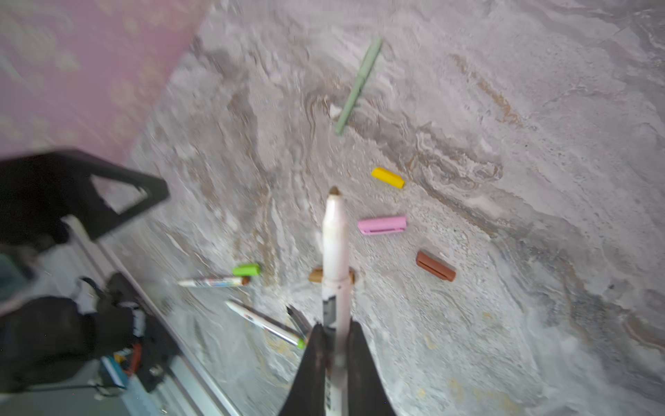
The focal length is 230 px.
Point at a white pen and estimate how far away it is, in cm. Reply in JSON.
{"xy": [336, 283], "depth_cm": 7.9}
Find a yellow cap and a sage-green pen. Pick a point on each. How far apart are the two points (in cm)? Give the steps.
Yellow cap: pixel (379, 172), depth ≈ 28.9 cm
Sage-green pen: pixel (372, 52), depth ≈ 33.7 cm
Difference in the image plane ≈ 16.8 cm
Depth difference = 33.7 - 28.9 = 4.8 cm
Distance = √(difference in the image plane² + depth difference²) = √(16.8² + 4.8²) = 17.5 cm
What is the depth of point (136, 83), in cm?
49.4
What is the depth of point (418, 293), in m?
0.26
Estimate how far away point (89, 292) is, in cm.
42.5
